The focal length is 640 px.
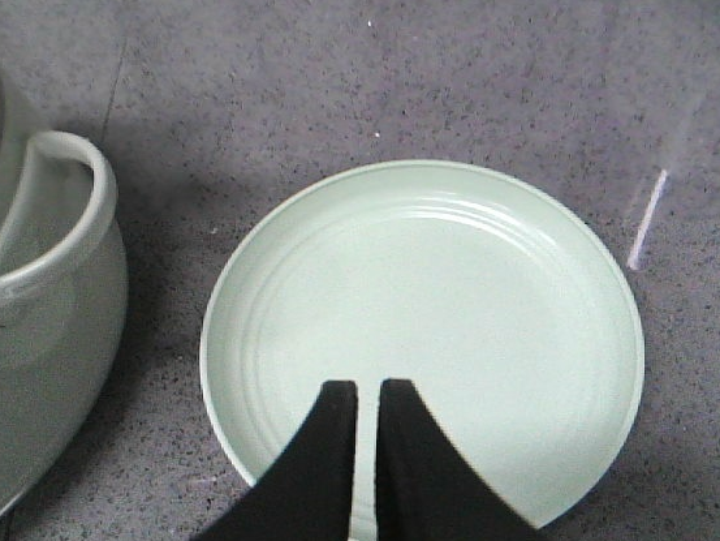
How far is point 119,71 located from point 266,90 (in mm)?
112

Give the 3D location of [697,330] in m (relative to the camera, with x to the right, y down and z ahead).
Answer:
(0.163, 0.029, 0.314)

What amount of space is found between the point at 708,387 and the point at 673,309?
0.042 metres

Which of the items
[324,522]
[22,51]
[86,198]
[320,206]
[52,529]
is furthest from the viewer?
[22,51]

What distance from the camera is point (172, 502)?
0.292 metres

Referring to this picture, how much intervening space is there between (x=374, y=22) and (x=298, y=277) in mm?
231

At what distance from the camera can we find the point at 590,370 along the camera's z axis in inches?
11.48

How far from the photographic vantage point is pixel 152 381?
1.069ft

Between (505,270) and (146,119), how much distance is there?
25.9 cm

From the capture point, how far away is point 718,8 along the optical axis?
0.445 metres

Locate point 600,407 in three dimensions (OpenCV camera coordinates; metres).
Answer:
(0.102, 0.058, 0.277)

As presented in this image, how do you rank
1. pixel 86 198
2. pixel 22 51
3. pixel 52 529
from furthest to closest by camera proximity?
pixel 22 51 > pixel 52 529 > pixel 86 198

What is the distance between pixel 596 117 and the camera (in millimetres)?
398

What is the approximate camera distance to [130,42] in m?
0.484

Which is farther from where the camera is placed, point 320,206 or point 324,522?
point 320,206

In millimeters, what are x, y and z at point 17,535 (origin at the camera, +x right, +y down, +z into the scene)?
(-150, 116, 290)

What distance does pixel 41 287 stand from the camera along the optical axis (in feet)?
0.719

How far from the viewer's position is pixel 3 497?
0.261 m

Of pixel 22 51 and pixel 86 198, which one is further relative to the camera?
pixel 22 51

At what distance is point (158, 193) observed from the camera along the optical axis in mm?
394

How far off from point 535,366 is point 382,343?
7.3cm

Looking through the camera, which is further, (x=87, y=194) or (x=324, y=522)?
(x=87, y=194)

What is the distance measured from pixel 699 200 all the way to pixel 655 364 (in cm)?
10.8
